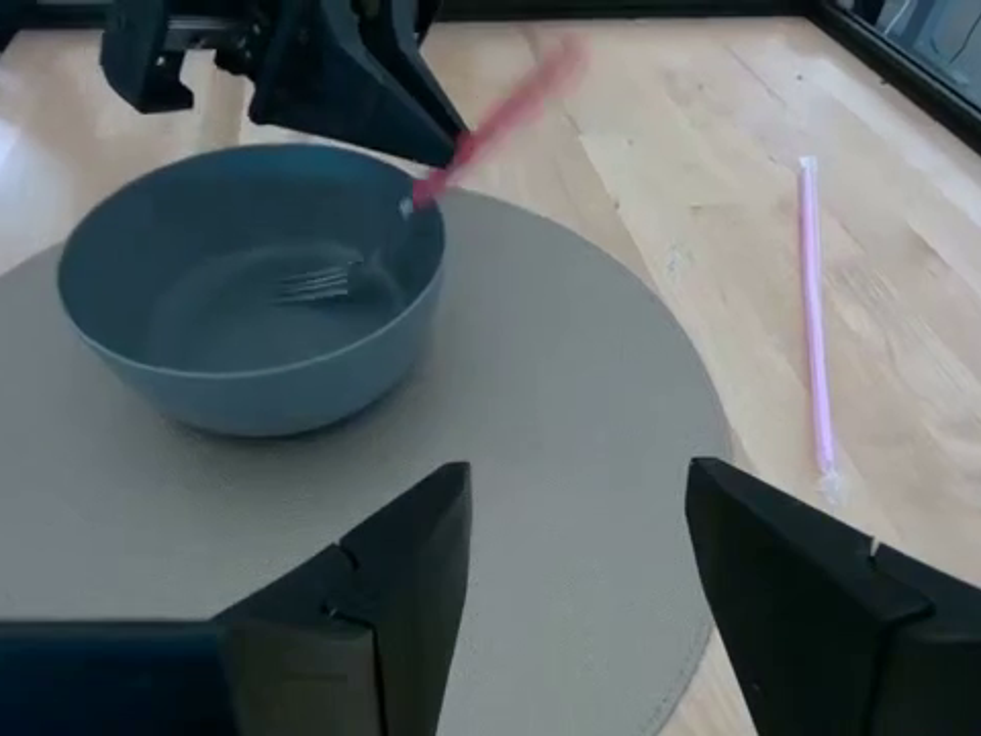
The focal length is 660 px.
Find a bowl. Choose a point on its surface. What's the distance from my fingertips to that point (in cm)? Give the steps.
Where the fingertips would meet: pixel (577, 485), depth ≈ 10.9 cm
Bowl: pixel (248, 289), depth ≈ 35.3 cm
Forward = object depth - fingertip depth = 35.3 - 10.9 = 24.4 cm
Right of the fingertips ≈ -15.2 cm
Down from the fingertips ≈ -6.3 cm
Straight-line distance = √(forward² + right² + down²) = √(24.4² + (-15.2)² + (-6.3)²) = 29.4 cm
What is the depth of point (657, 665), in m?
0.236
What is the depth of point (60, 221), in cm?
38.8
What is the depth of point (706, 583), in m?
0.097
